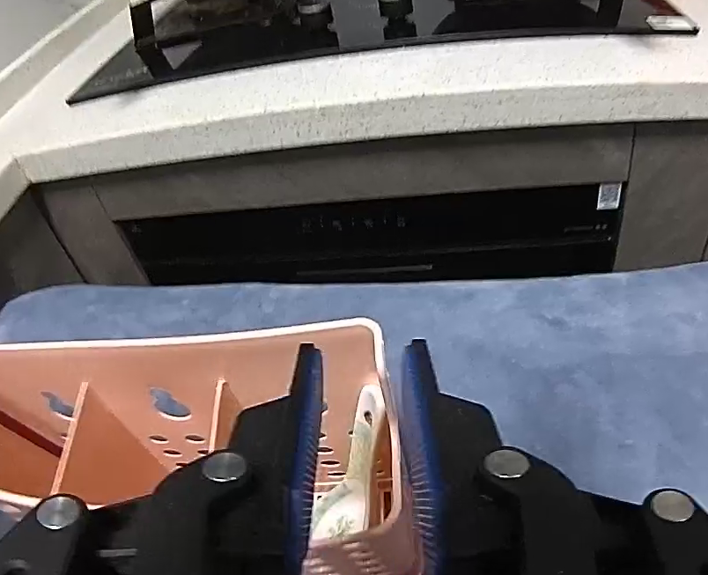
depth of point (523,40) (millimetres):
490
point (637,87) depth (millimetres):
410
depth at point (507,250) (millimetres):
591
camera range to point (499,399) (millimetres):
301
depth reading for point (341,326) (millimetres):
173
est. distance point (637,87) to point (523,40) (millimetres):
135
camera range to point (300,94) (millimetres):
485
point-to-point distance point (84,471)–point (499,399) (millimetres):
220
